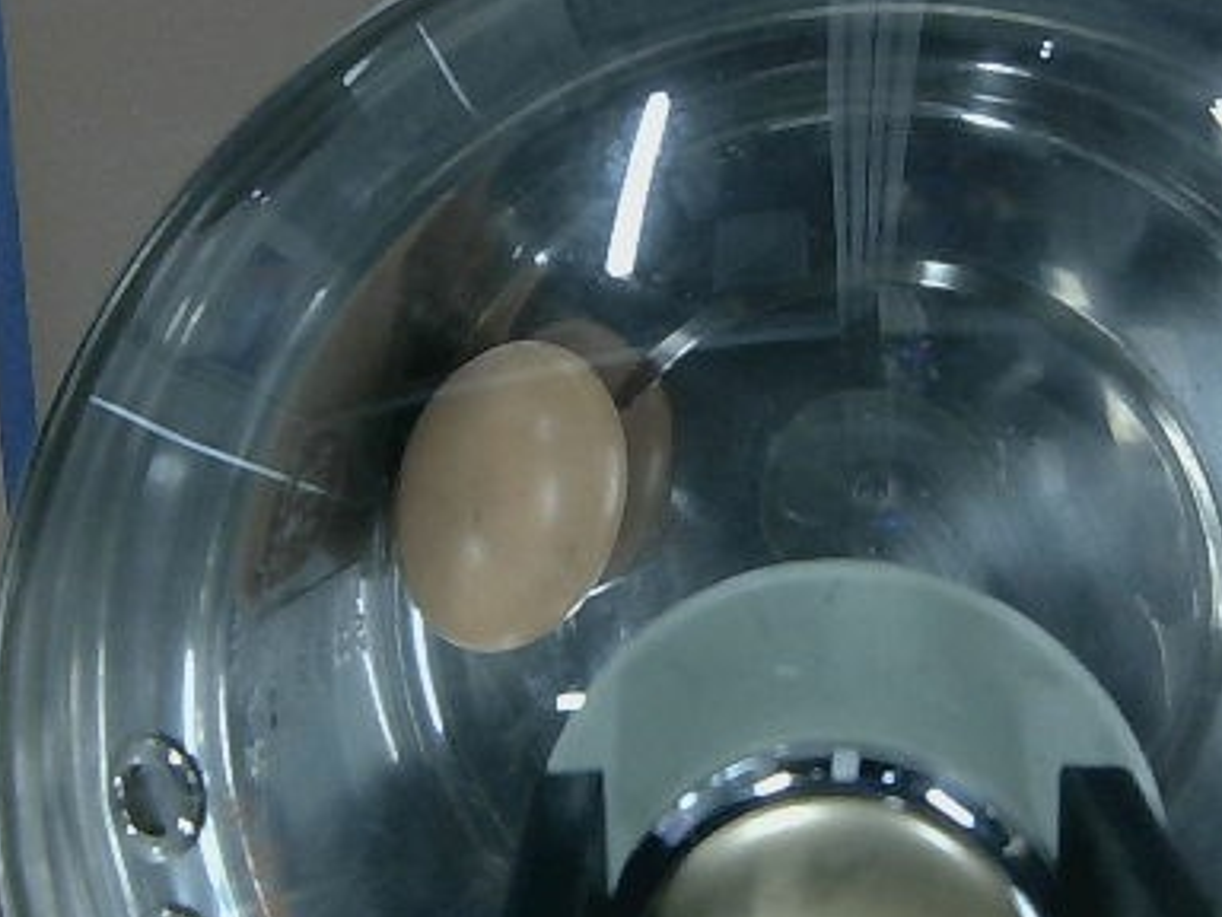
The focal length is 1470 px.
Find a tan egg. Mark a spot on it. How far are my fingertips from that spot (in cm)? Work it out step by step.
Where the fingertips would meet: pixel (832, 862), depth: about 16.0 cm
Tan egg: pixel (510, 495), depth: about 26.6 cm
Forward = object depth - fingertip depth = 26.6 - 16.0 = 10.6 cm
Right of the fingertips: about -5.1 cm
Down from the fingertips: about -2.6 cm
Straight-line distance = sqrt(forward^2 + right^2 + down^2) = sqrt(10.6^2 + (-5.1)^2 + (-2.6)^2) = 12.0 cm
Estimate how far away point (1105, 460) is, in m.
0.284
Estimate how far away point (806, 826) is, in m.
0.140
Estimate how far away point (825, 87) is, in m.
0.242
